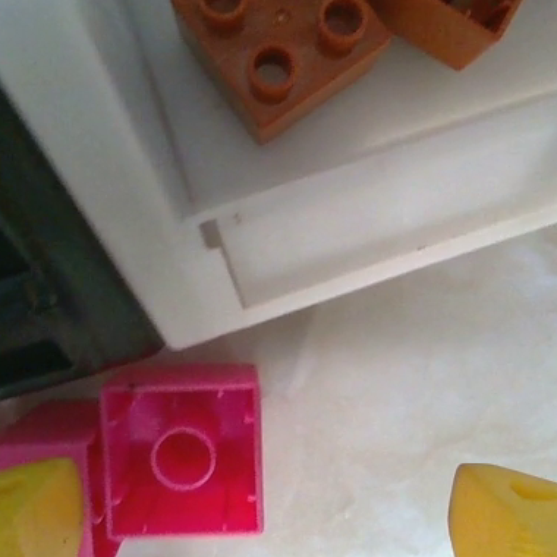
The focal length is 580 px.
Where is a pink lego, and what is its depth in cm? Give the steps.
Position in the image: (181, 425)
Edge pixels: (104, 453), (259, 447)
Apparent size = √((259 - 104)² + (453 - 447)²) = 155 px
Physical size ≈ 3.0 cm
Distance from the camera = focal length × physical size / apparent size = 580 × 3.0 / 155 = 11.2 cm
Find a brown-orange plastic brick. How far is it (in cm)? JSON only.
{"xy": [276, 19], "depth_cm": 11.0}
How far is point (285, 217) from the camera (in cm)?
9.1
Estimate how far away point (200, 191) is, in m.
0.131
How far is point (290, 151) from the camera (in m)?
0.131
